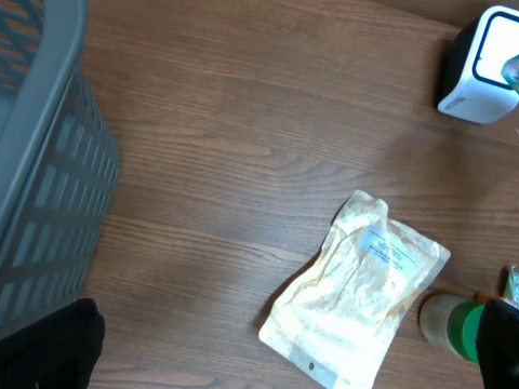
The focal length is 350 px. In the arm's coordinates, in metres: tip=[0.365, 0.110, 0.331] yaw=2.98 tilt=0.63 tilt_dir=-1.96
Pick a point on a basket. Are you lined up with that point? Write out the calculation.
Basket: pixel (24, 150)
Spot straight below the gripper: (225, 266)
Offset right in the picture ≈ -0.101 m
Offset up in the picture ≈ 0.063 m
Picture right, in the arm's axes = (cos(yaw), sin(yaw)) = (cos(2.98), sin(2.98)) = (-0.987, 0.161)
Picture up, in the arm's axes = (-sin(yaw), cos(yaw)) = (-0.161, -0.987)
Move = offset right × picture right + offset up × picture up = -0.101 × (-0.987, 0.161) + 0.063 × (-0.161, -0.987) = (0.090, -0.078) m
Goal = tip + move = (0.365, 0.110) + (0.090, -0.078) = (0.455, 0.032) m
Distance to move = √(0.090² + (-0.078)²) = 0.119 m
Lined up (within 0.02 m)? 0.119 ≥ 0.02, so no
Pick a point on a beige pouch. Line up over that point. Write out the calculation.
Beige pouch: pixel (333, 320)
Spot straight below the gripper: (225, 266)
Offset right in the picture ≈ 0.126 m
Offset up in the picture ≈ -0.060 m
Picture right, in the arm's axes = (cos(yaw), sin(yaw)) = (cos(2.98), sin(2.98)) = (-0.987, 0.161)
Picture up, in the arm's axes = (-sin(yaw), cos(yaw)) = (-0.161, -0.987)
Move = offset right × picture right + offset up × picture up = 0.126 × (-0.987, 0.161) + (-0.060) × (-0.161, -0.987) = (-0.115, 0.080) m
Goal = tip + move = (0.365, 0.110) + (-0.115, 0.080) = (0.250, 0.190) m
Distance to move = √((-0.115)² + 0.080²) = 0.140 m
Lined up before the move (within 0.02 m)? 0.140 ≥ 0.02, so no
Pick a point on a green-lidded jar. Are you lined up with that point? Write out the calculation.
Green-lidded jar: pixel (451, 313)
Spot straight below the gripper: (225, 266)
Offset right in the picture ≈ 0.246 m
Offset up in the picture ≈ -0.047 m
Picture right, in the arm's axes = (cos(yaw), sin(yaw)) = (cos(2.98), sin(2.98)) = (-0.987, 0.161)
Picture up, in the arm's axes = (-sin(yaw), cos(yaw)) = (-0.161, -0.987)
Move = offset right × picture right + offset up × picture up = 0.246 × (-0.987, 0.161) + (-0.047) × (-0.161, -0.987) = (-0.235, 0.086) m
Goal = tip + move = (0.365, 0.110) + (-0.235, 0.086) = (0.130, 0.196) m
Distance to move = √((-0.235)² + 0.086²) = 0.250 m
Lined up (within 0.02 m)? 0.250 ≥ 0.02, so no
